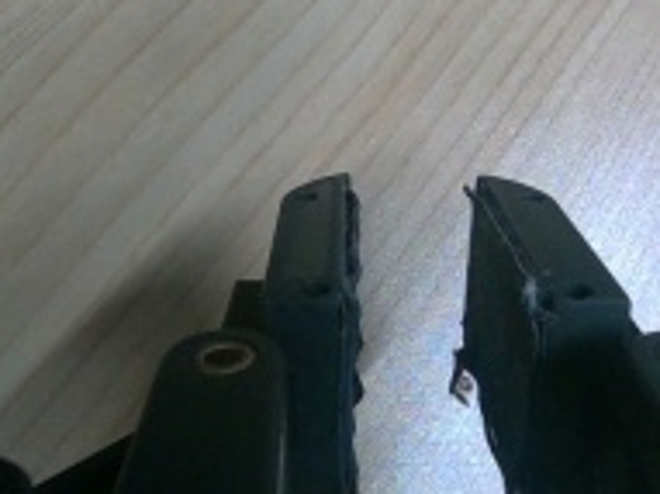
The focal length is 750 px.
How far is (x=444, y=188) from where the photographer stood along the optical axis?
0.140 metres

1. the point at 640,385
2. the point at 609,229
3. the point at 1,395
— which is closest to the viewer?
the point at 640,385

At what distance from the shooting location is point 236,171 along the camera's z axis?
0.443 ft

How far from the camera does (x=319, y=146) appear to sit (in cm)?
13.8

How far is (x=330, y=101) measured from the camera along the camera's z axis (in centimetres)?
14.0

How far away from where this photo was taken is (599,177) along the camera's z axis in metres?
0.145

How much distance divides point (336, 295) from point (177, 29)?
8.1cm

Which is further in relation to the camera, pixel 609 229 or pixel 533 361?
pixel 609 229

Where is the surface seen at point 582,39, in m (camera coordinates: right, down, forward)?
(0.052, -0.042, 0.151)

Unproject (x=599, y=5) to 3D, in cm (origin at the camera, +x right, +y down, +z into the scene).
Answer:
(5.6, -5.0, 15.3)

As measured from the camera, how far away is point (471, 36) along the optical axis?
14.7 cm

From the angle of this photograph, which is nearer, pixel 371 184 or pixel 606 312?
pixel 606 312

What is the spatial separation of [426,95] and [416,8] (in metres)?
0.018

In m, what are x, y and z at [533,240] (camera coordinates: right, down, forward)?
(0.023, -0.001, 0.086)

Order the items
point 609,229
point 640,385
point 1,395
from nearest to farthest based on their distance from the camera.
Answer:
point 640,385 < point 1,395 < point 609,229

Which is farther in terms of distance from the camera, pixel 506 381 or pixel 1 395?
pixel 1 395

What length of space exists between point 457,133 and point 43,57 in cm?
7.7

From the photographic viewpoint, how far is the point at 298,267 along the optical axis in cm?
8.3

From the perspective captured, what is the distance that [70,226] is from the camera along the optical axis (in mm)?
129

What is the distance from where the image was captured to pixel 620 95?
0.149m

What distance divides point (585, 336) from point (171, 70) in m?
0.092

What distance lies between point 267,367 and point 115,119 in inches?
3.07
